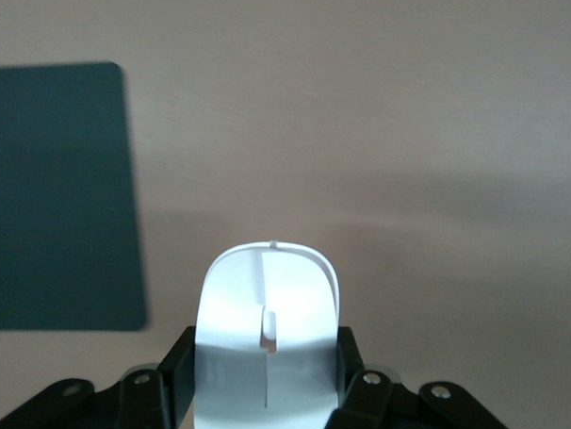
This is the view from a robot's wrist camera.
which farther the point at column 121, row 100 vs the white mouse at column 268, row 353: point at column 121, row 100
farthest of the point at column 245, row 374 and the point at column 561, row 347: point at column 561, row 347
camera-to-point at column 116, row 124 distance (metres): 0.270
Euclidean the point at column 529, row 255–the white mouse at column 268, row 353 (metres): 0.229
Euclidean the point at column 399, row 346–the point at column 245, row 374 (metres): 0.188
